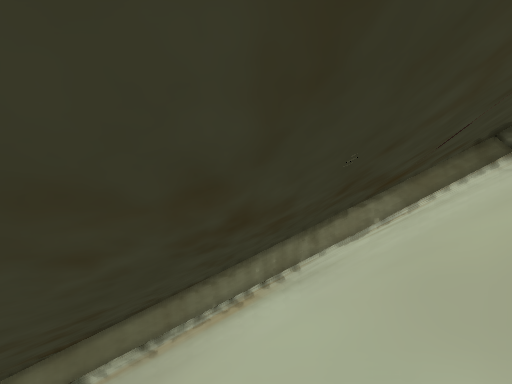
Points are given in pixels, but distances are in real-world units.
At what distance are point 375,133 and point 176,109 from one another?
14.45 inches

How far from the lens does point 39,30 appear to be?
0.088 metres

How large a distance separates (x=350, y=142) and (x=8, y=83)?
0.394 m

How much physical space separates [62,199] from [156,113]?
125 millimetres

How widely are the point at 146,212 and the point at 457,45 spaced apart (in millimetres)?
452

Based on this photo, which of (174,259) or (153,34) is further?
(174,259)

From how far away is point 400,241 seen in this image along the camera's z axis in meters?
0.082

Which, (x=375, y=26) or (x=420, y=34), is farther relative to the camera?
(x=420, y=34)

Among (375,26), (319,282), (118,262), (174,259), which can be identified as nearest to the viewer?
(319,282)

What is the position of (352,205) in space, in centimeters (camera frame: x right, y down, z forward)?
(59.4, 8.3, 117.4)

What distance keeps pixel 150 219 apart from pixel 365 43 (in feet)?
1.052

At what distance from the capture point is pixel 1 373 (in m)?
0.773

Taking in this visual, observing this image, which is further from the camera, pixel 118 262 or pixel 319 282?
pixel 118 262

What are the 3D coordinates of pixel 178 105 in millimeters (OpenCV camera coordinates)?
(-60, -67, 147)

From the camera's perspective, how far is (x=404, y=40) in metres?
0.194

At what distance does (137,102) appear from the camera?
0.132 meters

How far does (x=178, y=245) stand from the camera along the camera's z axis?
0.413 m

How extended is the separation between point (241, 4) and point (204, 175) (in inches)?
6.49

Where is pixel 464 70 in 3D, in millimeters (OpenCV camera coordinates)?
(336, -196, 307)

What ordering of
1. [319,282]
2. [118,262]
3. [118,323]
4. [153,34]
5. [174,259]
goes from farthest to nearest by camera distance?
1. [118,323]
2. [174,259]
3. [118,262]
4. [153,34]
5. [319,282]

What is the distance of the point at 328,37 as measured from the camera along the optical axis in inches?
6.06

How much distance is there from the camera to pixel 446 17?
0.192 metres

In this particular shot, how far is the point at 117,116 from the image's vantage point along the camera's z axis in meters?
0.134
